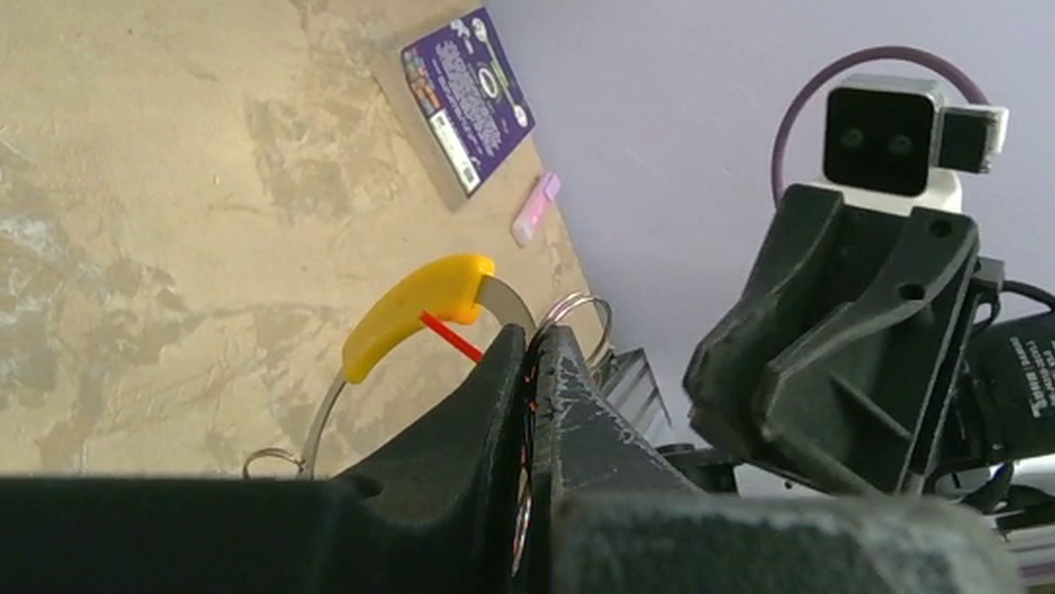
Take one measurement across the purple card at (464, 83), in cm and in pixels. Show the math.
Actual size ≈ 12.3 cm
Edges: (438, 31), (502, 158)
Size in pixels = √((502 - 438)² + (158 - 31)²) = 142 px
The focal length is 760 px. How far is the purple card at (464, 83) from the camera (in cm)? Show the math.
Distance = focal length × actual size / size in pixels = 760 × 12.3 / 142 = 65.8 cm
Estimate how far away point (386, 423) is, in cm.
47.1
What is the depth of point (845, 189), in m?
0.30
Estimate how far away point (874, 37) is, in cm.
72.9
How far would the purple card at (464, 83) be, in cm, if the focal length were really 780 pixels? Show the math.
Distance = focal length × actual size / size in pixels = 780 × 12.3 / 142 = 67.6 cm
